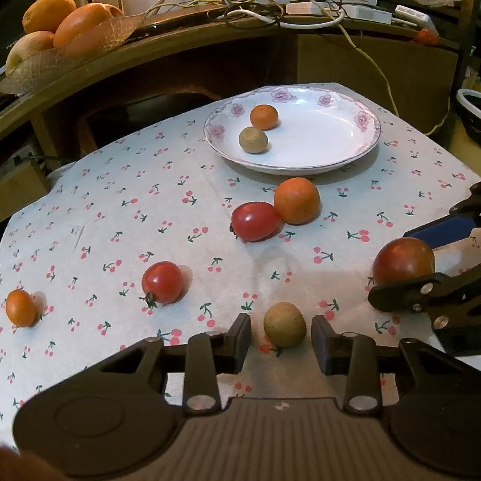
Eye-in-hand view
1. Would pulling the round red tomato at (162, 282) toward the oval red tomato at (255, 220) mean dragging it to the left in the image?
no
2. Which way do you tap the round red tomato at (162, 282), left or right in this view, to close the gap between it and the tan round fruit at (284, 324)?
right
3. If the picture loses rows of pixels from its top, does the small tan fruit at (252, 140) outlast the oval red tomato at (255, 220)?
no
4. Relative to the white cherry-print cloth at (94, 207), is steering to the right a move away from or toward it?
away from
